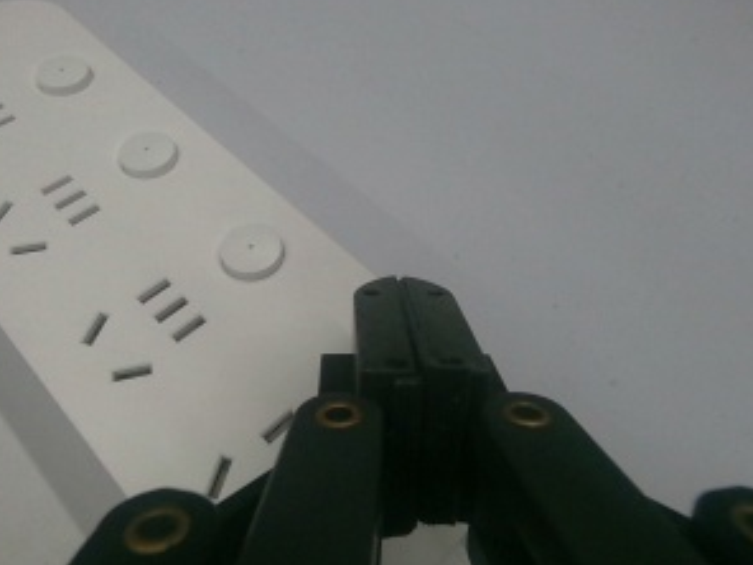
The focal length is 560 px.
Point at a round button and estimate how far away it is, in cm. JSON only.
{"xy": [250, 250], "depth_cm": 12.6}
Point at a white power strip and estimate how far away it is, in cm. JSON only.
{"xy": [161, 283], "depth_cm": 12.2}
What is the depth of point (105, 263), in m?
0.124
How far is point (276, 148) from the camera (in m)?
0.190
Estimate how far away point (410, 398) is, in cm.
7.2
